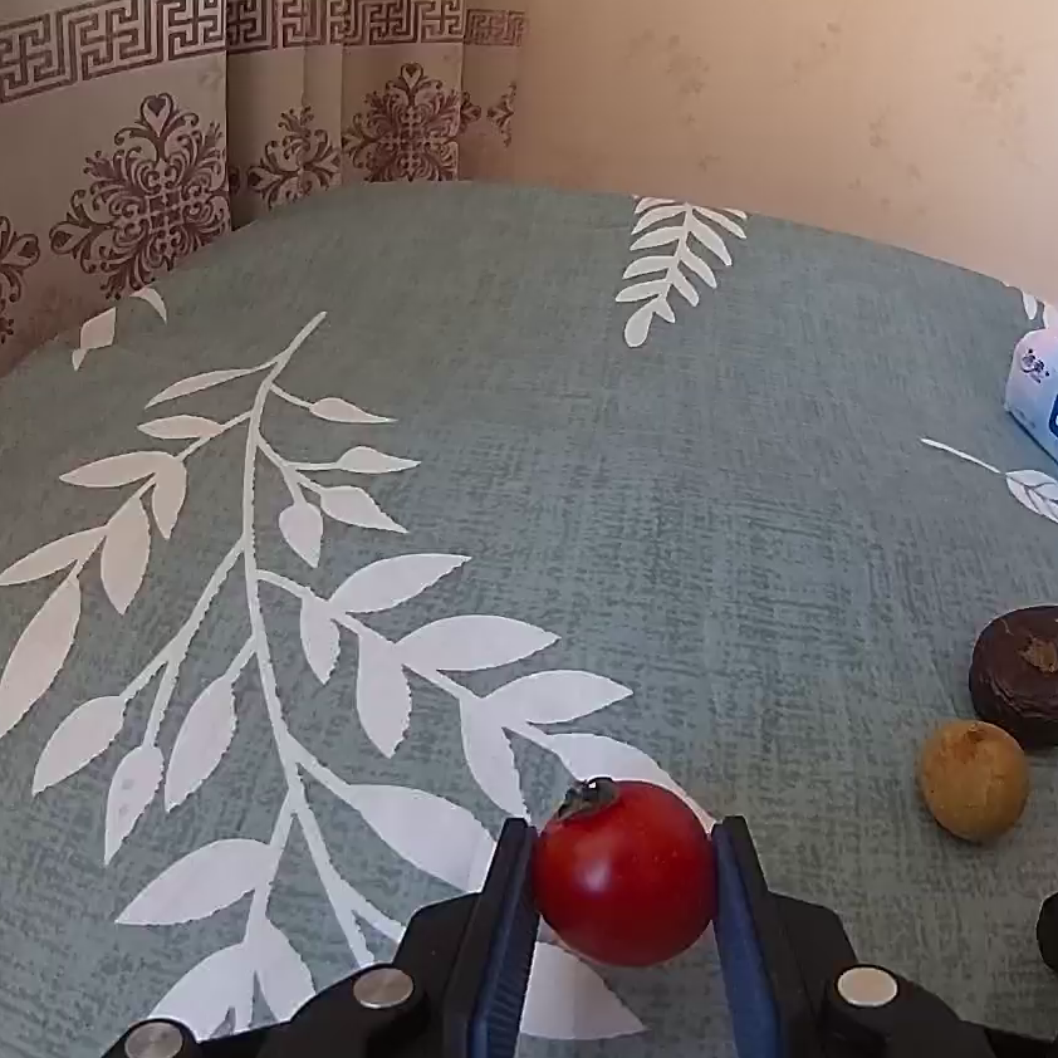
1. To push the red tomato-like fruit @ (621, 860) toward the small brown fruit @ (970, 764), should I put my hand on the right or left side of the red tomato-like fruit @ (621, 860), as seen from the camera? Answer in JSON.
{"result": "left"}
2. Listing the red tomato-like fruit @ (621, 860) and the small brown fruit @ (970, 764) by position from left to right, someone accidentally reversed the order. Which ended up first, the red tomato-like fruit @ (621, 860) or the small brown fruit @ (970, 764)? Answer in JSON.
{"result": "the small brown fruit"}
3. In a re-render with exponential distance fog, which would show weaker contrast, the red tomato-like fruit @ (621, 860) or the small brown fruit @ (970, 764)? Answer in JSON.
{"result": "the small brown fruit"}
4. Towing the small brown fruit @ (970, 764) and the red tomato-like fruit @ (621, 860) away from the lens together, is the red tomato-like fruit @ (621, 860) the trailing one? Answer in JSON.
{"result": "yes"}
